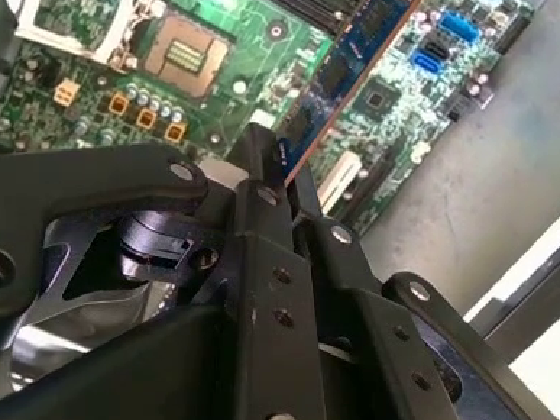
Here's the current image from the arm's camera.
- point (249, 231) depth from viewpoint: 4.3 inches
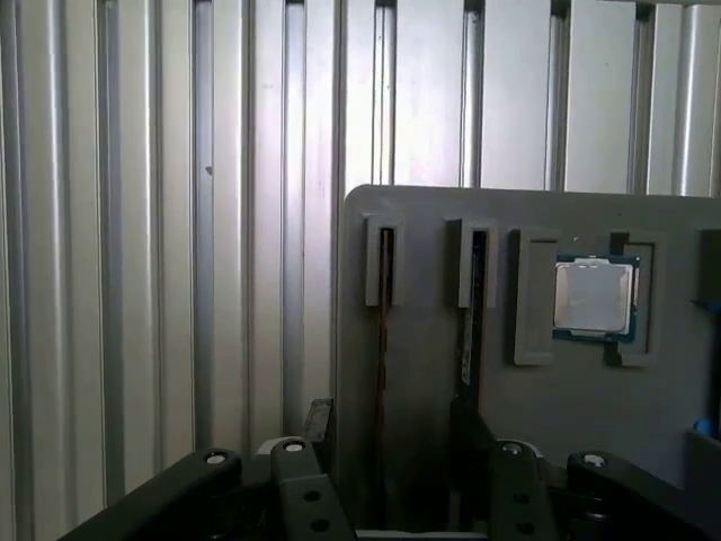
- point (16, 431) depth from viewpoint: 7.8 inches
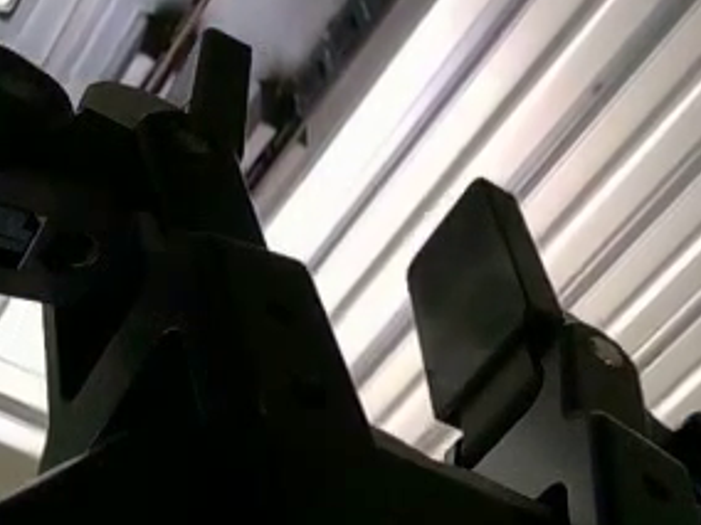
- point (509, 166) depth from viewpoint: 11.6 inches
